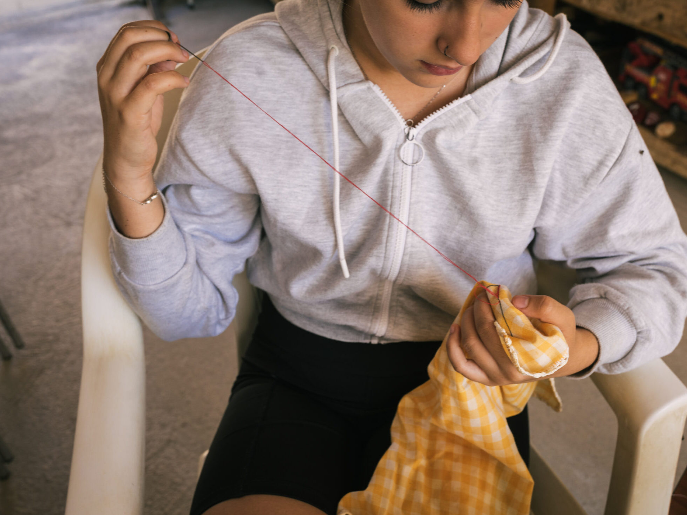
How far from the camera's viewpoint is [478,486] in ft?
2.25

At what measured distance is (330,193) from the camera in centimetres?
77

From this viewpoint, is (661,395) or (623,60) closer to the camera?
(661,395)

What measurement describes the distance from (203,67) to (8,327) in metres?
1.28

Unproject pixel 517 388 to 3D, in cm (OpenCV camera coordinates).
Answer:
(22, 16, 72)

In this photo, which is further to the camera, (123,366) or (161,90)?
(123,366)

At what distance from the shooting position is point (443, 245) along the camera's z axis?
0.78m

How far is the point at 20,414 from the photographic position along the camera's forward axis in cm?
152

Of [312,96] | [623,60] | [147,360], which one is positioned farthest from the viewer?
[623,60]

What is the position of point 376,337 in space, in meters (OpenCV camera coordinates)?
(0.05, 0.12, 0.85)

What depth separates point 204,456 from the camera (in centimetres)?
93

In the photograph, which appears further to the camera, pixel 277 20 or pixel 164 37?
pixel 277 20

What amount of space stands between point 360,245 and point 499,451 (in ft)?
1.05

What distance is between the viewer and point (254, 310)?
1024 mm

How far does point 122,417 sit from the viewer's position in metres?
0.70

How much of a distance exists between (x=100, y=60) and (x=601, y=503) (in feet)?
4.19

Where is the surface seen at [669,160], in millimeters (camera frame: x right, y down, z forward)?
(1103, -329, 1919)

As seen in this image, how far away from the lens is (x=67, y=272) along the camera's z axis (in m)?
1.95

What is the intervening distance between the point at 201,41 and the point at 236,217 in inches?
116

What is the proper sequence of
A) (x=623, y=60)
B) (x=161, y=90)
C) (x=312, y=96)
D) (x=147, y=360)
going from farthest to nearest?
(x=623, y=60) → (x=147, y=360) → (x=312, y=96) → (x=161, y=90)

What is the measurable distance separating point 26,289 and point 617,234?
6.00ft

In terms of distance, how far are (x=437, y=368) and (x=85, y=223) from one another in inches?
21.6

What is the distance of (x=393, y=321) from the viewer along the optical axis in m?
0.83
